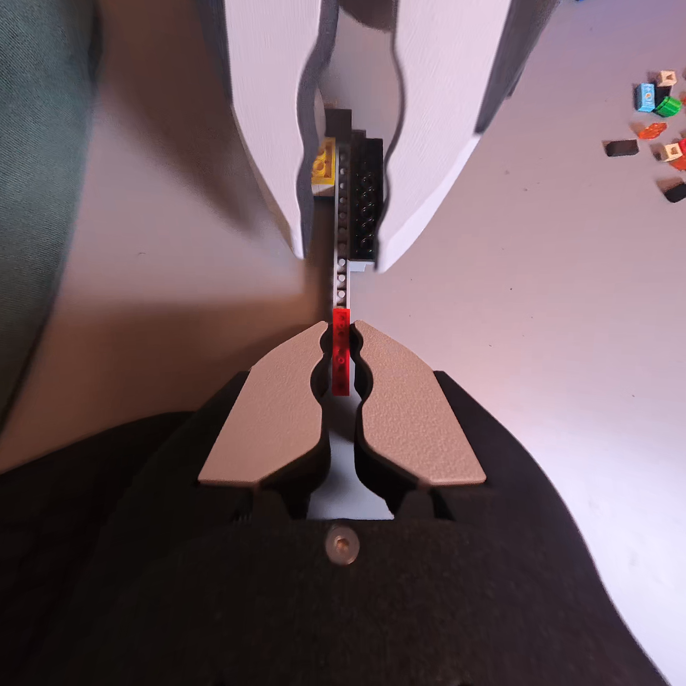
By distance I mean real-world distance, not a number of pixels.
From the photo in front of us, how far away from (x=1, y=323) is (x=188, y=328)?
0.075 m

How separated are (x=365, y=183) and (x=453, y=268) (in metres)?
0.065

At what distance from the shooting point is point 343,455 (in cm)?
14.6

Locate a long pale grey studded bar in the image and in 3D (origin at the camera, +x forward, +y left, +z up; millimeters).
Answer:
(341,274), at (143, 1, 34)

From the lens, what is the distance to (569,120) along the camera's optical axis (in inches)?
6.75

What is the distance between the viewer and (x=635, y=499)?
5.85 inches

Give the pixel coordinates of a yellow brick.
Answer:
[323,163]

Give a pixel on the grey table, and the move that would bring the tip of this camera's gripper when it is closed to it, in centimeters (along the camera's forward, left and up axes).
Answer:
[556, 334], offset (1.3, -11.7, -0.4)

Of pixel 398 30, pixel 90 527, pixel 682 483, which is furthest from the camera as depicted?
pixel 682 483

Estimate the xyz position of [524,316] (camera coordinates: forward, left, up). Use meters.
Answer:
(0.157, -0.099, 0.015)

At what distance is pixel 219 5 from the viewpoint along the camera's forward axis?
7.7 cm

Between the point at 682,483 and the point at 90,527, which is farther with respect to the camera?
the point at 682,483

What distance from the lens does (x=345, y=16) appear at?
17.3cm

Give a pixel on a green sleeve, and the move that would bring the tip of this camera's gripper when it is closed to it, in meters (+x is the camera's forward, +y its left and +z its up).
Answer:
[37, 185], offset (-0.010, 0.142, 0.065)

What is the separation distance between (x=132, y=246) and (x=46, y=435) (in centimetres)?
10.2

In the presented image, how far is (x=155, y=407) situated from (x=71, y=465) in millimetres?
37

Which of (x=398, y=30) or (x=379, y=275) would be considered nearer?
(x=398, y=30)

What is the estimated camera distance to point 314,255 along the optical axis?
156mm

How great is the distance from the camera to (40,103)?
0.130 meters

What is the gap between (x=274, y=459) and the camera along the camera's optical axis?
0.222ft

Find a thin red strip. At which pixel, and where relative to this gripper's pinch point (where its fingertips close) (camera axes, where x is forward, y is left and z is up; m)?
(341, 352), offset (-0.009, 0.001, -0.013)

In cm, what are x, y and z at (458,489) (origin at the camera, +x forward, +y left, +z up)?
(6.2, -2.5, -3.2)
